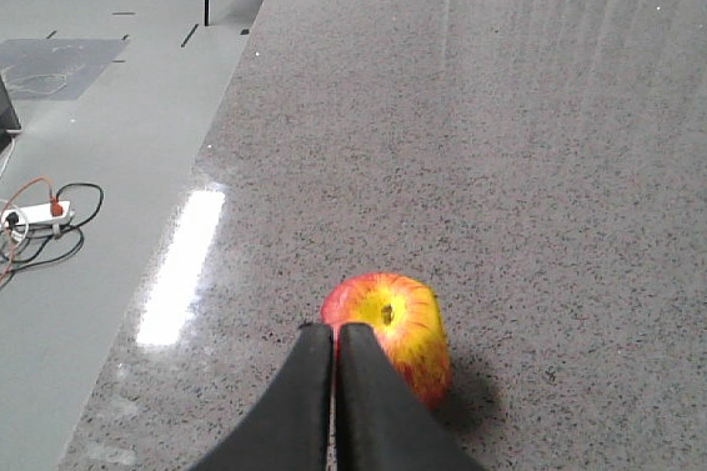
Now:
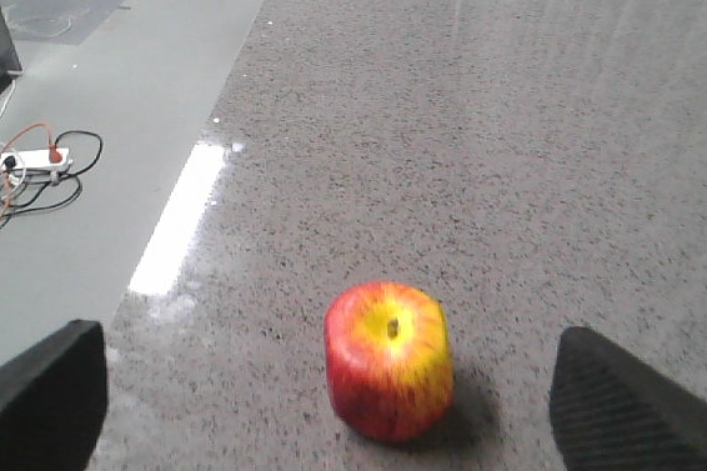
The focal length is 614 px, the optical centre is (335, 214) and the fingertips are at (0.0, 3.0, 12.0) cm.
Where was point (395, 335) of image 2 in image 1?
[389, 320]
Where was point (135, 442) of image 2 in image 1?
[143, 448]
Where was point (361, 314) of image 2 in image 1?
[355, 303]
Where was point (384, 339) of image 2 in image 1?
[379, 324]
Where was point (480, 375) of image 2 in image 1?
[478, 361]
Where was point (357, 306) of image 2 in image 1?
[352, 296]
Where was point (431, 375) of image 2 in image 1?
[427, 353]
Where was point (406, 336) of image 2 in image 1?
[400, 319]
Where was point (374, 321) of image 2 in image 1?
[368, 309]
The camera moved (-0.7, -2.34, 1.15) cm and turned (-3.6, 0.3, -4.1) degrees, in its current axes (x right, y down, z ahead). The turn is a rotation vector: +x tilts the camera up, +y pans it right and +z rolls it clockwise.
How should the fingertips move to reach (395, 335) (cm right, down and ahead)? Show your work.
In image 1: (389, 320)
Lens distortion: small
Corrected for the turn = (389, 320) rotated by (3.6, -0.3, 4.1) degrees = (379, 284)
Disparity in y = 284 - 335 = -51 px
Pixels from centre = 284 - 214 = 70 px
Depth = (focal length * move down - pixels from centre * move ahead) / disparity = (614 * (-2.34) - 70 * 1.15) / (-51) = (-1436.76 - 80.5) / (-51) = -1517.26 / (-51) = 29.8 cm
Right of the camera = (x - centre x) * depth / focal length = (395 - 335) * 29.8 / 614 = 2.9 cm
Down from the camera = (y - centre y) * depth / focal length = (335 - 214) * 29.8 / 614 = 5.9 cm
Offset = (right, down, depth) - fingertips = (2.9, 5.9, 29.8) - (0.0, 3.0, 12.0) = (2.9, 2.9, 17.8) cm
Between the fingers? no
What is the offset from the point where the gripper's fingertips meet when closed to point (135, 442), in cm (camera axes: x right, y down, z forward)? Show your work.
In image 1: (143, 448)
Lens distortion: small
Corrected for the turn = (143, 448) rotated by (3.6, -0.3, 4.1) degrees = (129, 391)
Disparity in y = 391 - 442 = -51 px
Pixels from centre = 391 - 214 = 177 px
Depth = (focal length * move down - pixels from centre * move ahead) / disparity = (614 * (-2.34) - 177 * 1.15) / (-51) = (-1436.76 - 203.55) / (-51) = -1640.31 / (-51) = 32.2 cm
Right of the camera ≈ -10.4 cm
Down from the camera ≈ 11.8 cm
Offset = (right, down, depth) - fingertips = (-10.4, 11.8, 32.2) - (0.0, 3.0, 12.0) = (-10.4, 8.8, 20.2) cm
Between the fingers? no
